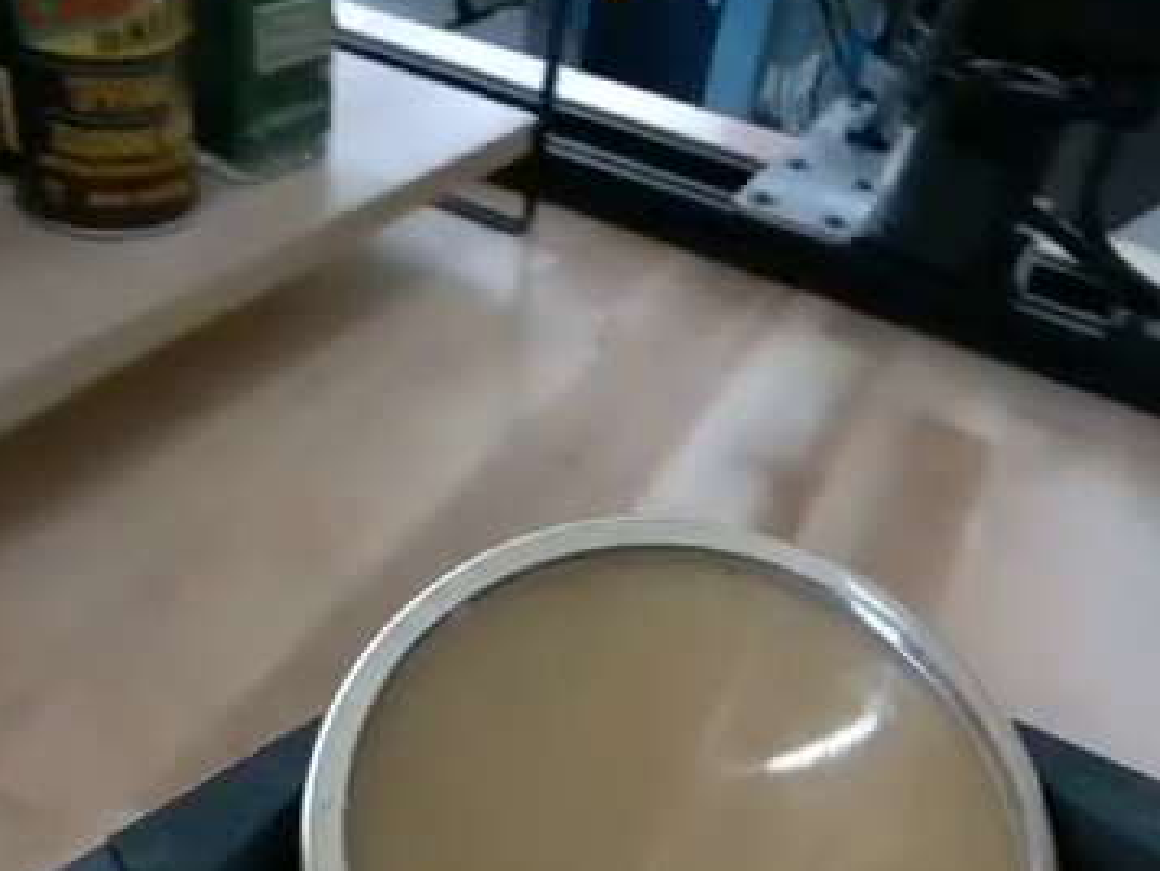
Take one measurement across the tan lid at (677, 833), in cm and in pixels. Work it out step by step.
Physical span ≈ 5.6 cm
Endpoints: (307, 833), (1044, 833)
Span in the image = 1044 − 307 = 737 px
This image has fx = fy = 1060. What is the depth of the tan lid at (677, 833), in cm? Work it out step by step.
Distance = focal length × physical span ÷ span in the image = 1060 × 5.6 ÷ 737 = 8.1 cm
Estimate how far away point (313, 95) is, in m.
0.323
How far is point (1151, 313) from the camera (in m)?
0.399
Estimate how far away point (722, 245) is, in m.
0.429
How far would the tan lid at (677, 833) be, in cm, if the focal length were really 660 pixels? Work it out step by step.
Distance = focal length × physical span ÷ span in the image = 660 × 5.6 ÷ 737 = 5.0 cm
